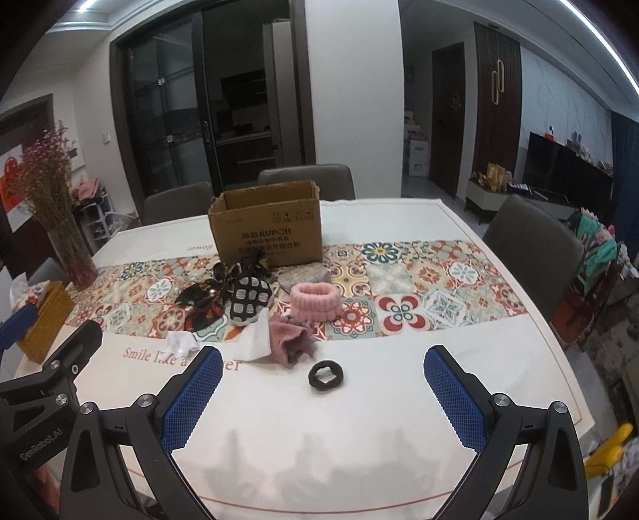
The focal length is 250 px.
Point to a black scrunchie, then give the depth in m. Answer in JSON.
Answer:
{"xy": [326, 374], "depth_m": 0.339}

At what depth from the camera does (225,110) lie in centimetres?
294.0

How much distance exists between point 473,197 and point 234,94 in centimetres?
350.0

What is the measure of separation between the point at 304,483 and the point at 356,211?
2.370 ft

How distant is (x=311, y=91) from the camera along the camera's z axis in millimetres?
1211

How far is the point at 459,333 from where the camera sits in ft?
1.227

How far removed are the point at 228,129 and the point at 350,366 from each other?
400.3 cm

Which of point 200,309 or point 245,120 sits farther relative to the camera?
point 245,120

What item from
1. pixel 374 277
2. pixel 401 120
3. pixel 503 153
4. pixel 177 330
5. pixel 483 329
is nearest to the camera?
pixel 483 329

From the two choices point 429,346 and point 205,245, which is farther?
point 205,245

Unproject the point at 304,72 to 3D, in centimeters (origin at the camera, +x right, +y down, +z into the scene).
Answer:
(-11.9, -124.4, 112.6)

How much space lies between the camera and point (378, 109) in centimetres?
128.2

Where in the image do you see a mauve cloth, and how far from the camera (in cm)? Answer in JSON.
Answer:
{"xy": [290, 346], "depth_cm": 35.2}

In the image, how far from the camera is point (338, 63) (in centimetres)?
109.0

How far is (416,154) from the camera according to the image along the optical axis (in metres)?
3.207

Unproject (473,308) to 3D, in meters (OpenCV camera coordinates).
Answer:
(0.291, 0.064, 0.412)

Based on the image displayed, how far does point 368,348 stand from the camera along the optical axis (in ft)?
1.215

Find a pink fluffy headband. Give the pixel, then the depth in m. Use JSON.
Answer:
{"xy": [316, 300], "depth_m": 0.395}

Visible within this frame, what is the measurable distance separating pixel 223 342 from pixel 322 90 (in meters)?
1.507

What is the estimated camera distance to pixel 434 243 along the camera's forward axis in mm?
594

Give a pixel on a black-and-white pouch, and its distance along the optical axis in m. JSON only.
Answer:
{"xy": [250, 300], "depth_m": 0.417}
